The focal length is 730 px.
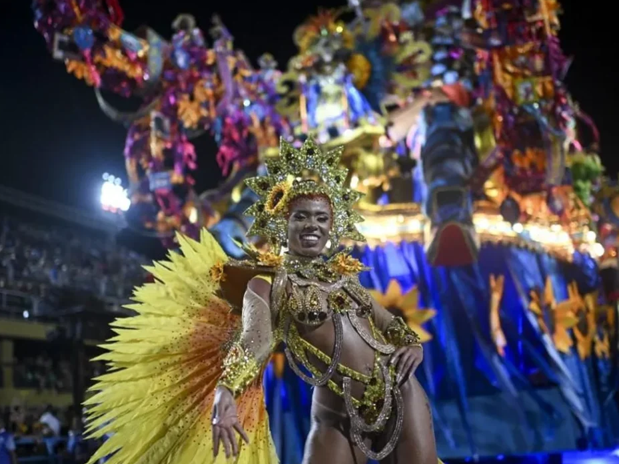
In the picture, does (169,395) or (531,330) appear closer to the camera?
(169,395)

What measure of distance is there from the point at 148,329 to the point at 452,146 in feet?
23.7

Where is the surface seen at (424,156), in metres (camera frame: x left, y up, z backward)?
(-1.63, 1.08, -10.35)

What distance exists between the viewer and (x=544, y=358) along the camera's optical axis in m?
10.3

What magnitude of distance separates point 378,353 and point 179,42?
9.32 meters

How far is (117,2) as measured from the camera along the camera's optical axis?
10802 millimetres

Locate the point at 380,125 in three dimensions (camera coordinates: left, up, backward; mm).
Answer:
(-1064, 1606, -11006)

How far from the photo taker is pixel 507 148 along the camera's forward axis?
10381mm

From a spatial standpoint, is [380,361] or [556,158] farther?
[556,158]

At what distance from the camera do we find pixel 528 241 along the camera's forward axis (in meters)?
11.1

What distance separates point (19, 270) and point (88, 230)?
5.73 m

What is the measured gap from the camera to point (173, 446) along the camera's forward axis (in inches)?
136

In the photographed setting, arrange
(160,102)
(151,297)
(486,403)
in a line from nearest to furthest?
(151,297) → (486,403) → (160,102)

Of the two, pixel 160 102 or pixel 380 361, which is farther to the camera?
pixel 160 102

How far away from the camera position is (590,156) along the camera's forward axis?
13293 millimetres

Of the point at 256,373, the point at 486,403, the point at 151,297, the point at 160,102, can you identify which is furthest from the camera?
the point at 160,102

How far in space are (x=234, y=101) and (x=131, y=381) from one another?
359 inches

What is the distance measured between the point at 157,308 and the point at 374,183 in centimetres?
765

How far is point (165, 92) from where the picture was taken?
11.7 meters

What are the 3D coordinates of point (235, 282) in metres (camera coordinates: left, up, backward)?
(0.36, -0.25, -3.60)

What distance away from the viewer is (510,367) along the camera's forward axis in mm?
10025

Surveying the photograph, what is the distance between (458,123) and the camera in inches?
411

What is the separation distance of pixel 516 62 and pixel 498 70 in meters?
0.26
